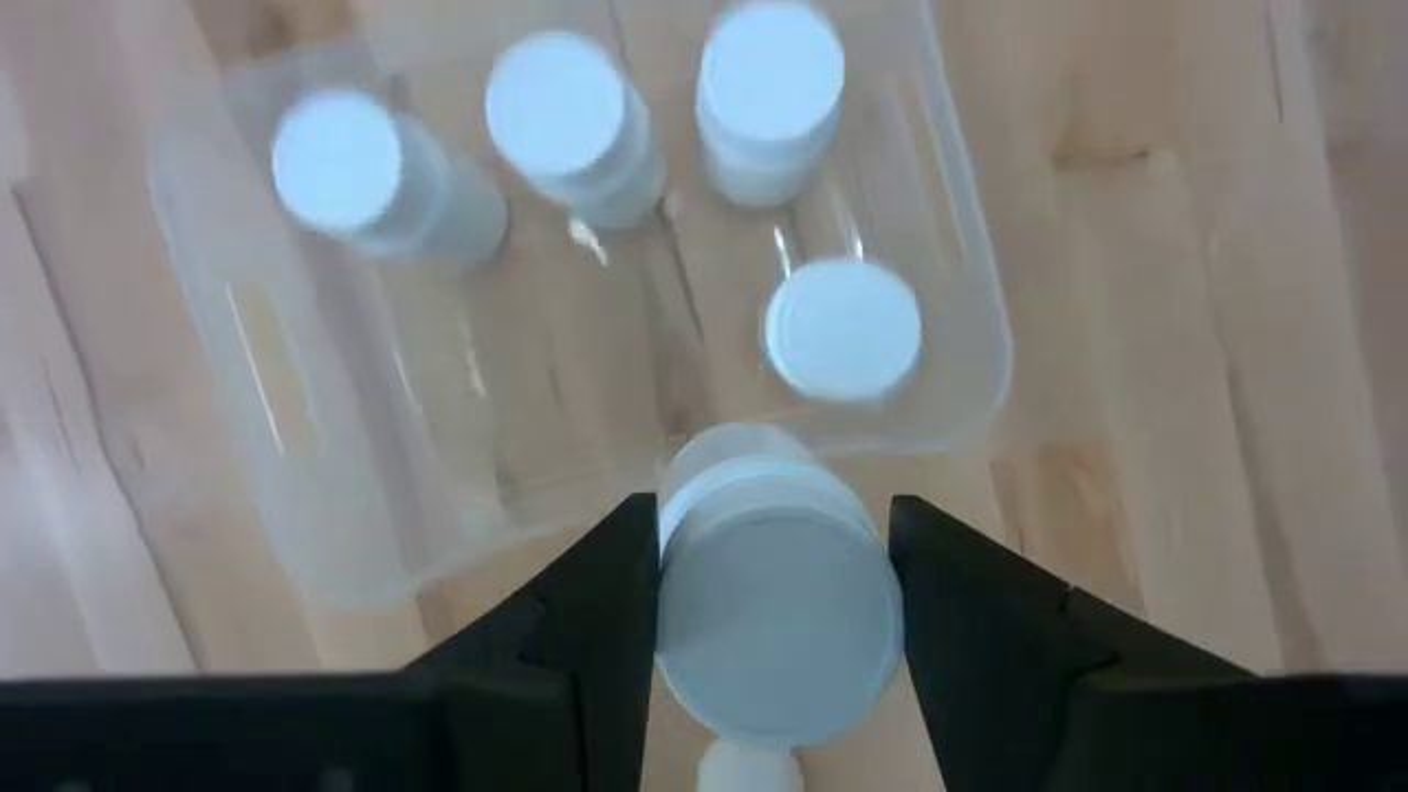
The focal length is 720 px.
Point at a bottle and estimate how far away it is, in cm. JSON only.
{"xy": [564, 106], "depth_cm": 17.7}
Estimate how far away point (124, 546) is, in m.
0.273
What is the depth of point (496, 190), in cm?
24.6
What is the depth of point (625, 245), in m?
0.254
